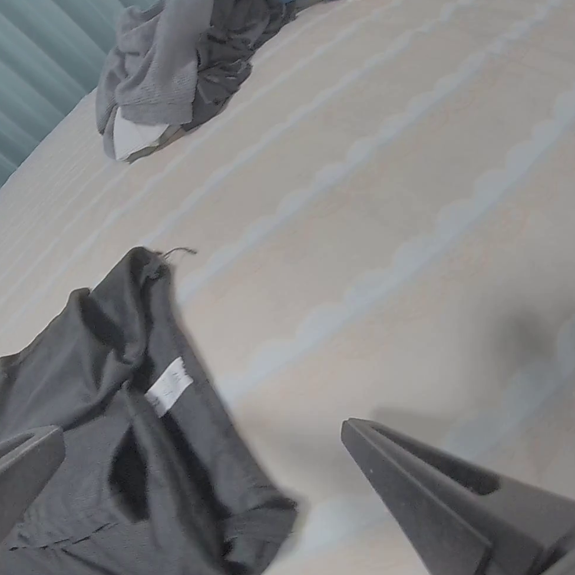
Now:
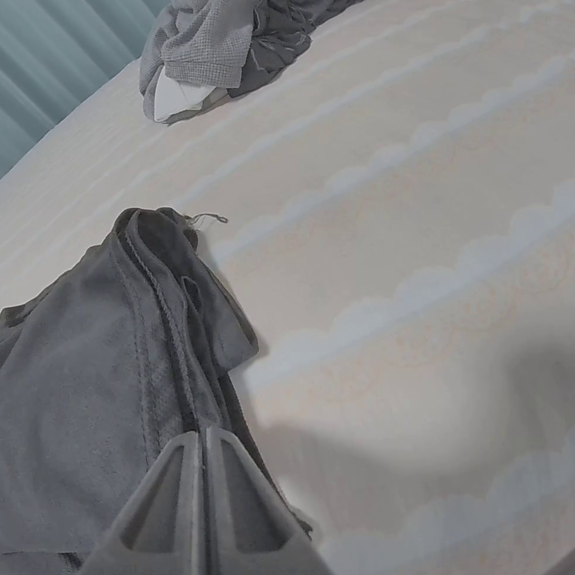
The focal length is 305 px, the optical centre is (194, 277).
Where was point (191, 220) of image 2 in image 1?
[163, 256]
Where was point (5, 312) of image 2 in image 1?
[2, 361]
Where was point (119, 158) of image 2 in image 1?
[88, 199]
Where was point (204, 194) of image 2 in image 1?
[172, 228]
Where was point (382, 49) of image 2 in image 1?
[316, 69]
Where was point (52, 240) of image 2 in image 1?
[36, 286]
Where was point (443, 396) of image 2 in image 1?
[394, 375]
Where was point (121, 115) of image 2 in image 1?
[83, 154]
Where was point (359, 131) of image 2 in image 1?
[301, 154]
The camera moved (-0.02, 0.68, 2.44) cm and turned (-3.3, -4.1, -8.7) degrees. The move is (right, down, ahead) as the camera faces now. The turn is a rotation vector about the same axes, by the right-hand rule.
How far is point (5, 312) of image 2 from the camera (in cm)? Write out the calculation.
Same point in image 1: (2, 361)
Lens distortion: too large to triangulate
Estimated depth ≈ 25.3 cm
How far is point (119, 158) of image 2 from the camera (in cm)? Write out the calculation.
Same point in image 1: (88, 199)
Lens distortion: too large to triangulate
Estimated depth ≈ 37.7 cm
